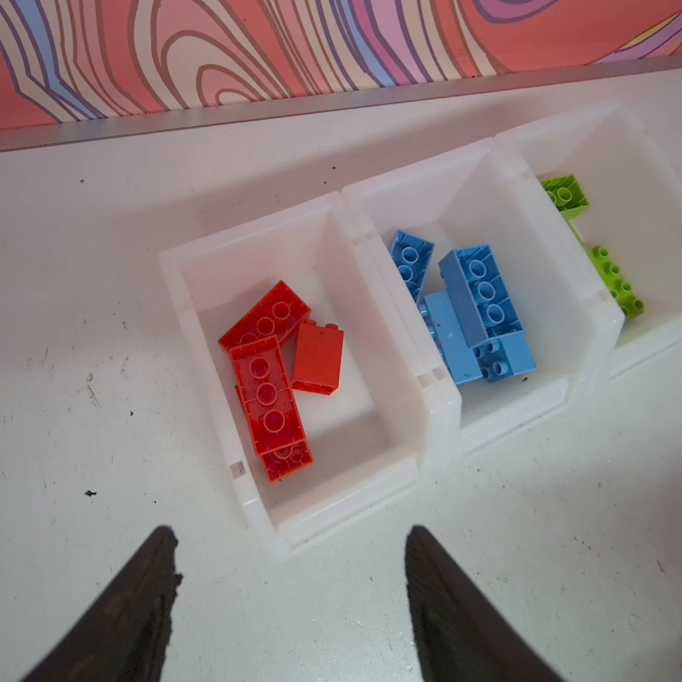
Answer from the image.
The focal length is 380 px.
If the blue legos at pixel (476, 308) were slid right in the camera's view with the gripper held still, would the two get closer? Return JSON.
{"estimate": "no"}
Suppose the blue legos at pixel (476, 308) was accidentally set down in the red legos at pixel (271, 385)'s spot. To return it, should it go left or right in this view? Return JSON.
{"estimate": "right"}
